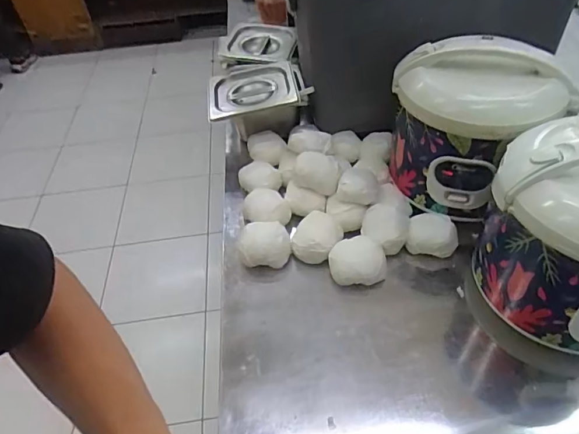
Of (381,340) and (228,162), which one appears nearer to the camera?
(381,340)

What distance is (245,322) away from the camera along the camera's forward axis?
66.2 centimetres

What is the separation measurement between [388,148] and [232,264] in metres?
0.347

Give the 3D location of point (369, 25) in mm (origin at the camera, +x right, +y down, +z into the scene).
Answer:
(150, -354, 847)

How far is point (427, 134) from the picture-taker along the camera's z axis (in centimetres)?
64.0

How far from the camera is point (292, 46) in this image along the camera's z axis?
0.998 meters

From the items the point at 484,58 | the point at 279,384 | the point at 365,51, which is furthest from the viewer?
the point at 365,51

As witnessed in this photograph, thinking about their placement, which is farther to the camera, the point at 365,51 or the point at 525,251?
the point at 365,51

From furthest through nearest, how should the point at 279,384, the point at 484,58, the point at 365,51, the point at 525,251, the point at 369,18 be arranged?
the point at 365,51
the point at 369,18
the point at 484,58
the point at 279,384
the point at 525,251

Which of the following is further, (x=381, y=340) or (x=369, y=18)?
(x=369, y=18)

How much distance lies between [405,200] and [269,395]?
0.384 m

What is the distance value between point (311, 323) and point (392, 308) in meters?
0.118

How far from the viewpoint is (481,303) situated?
0.640 m

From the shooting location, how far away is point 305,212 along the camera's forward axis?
2.506ft

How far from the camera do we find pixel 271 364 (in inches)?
24.00

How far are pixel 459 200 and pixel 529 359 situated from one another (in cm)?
24.8

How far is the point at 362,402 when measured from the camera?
57.0 centimetres

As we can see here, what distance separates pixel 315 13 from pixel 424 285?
1.708ft

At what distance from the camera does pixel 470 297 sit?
0.650 metres

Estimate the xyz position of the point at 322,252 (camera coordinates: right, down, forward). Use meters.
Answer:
(0.051, 0.055, 0.702)

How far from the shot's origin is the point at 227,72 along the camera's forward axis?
3.223 feet

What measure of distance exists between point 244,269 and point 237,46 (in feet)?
1.799

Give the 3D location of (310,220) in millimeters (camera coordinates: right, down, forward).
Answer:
(35, 7, 739)
